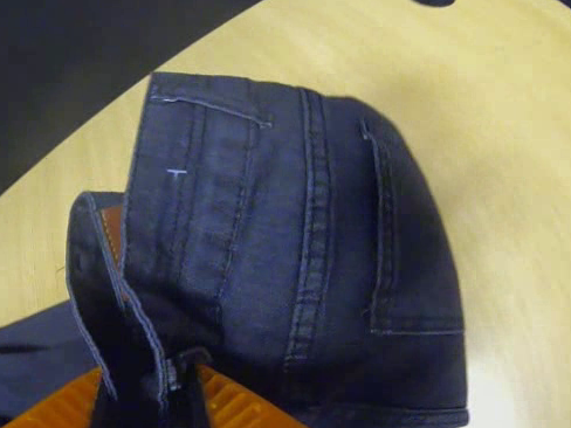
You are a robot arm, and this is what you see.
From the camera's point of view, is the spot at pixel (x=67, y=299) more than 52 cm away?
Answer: no
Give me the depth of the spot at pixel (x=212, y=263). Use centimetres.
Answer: 16.7 cm
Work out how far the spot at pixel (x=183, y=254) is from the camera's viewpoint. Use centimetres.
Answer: 16.3 cm
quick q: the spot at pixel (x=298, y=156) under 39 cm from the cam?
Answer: yes
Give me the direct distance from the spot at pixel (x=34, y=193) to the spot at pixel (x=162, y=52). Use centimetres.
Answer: 28.0 cm
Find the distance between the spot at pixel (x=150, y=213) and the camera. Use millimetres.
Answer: 161 mm
